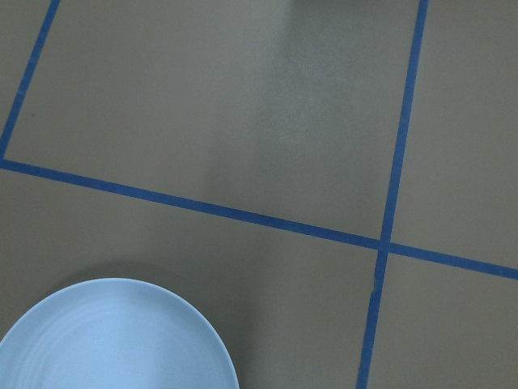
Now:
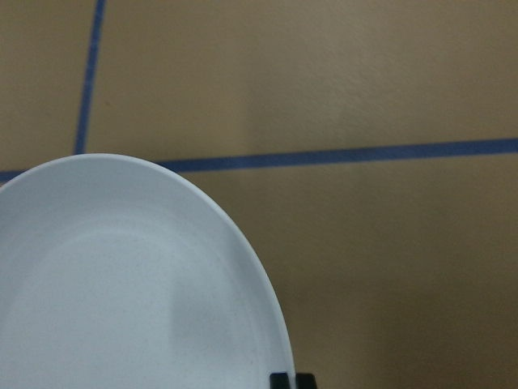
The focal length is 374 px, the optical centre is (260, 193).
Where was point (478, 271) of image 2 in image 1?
[251, 304]
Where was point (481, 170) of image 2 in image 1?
[275, 242]
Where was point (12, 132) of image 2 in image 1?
out of view
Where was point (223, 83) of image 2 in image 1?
[127, 132]
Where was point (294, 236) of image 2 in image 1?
[146, 256]
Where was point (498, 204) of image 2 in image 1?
[277, 266]
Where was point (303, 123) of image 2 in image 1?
[174, 178]
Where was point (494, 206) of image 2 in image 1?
[274, 266]
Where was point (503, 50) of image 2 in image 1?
[317, 164]
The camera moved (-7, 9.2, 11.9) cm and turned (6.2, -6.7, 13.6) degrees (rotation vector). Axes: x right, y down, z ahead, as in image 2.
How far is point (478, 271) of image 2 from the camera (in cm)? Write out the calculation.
Same point in image 1: (251, 304)
Lens distortion: small
Without the rotation = (251, 304) rotated by (-6.2, 6.7, -13.6) degrees = (328, 344)
Disparity in x = 328 - 478 = -150 px
Pixels from centre = 328 - 260 = 68 px
Depth = (focal length * move right - pixels from centre * move ahead) / disparity = (374 * (-7) - 68 * 11.9) / (-150) = (-2618 - 809.2) / (-150) = -3427.2 / (-150) = 22.8 cm
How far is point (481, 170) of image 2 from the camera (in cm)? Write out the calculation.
Same point in image 1: (275, 242)
Lens distortion: small
Without the rotation = (275, 242) rotated by (-6.2, 6.7, -13.6) degrees = (336, 274)
Disparity in x = 336 - 481 = -145 px
Pixels from centre = 336 - 260 = 76 px
Depth = (focal length * move right - pixels from centre * move ahead) / disparity = (374 * (-7) - 76 * 11.9) / (-145) = (-2618 - 904.4) / (-145) = -3522.4 / (-145) = 24.3 cm
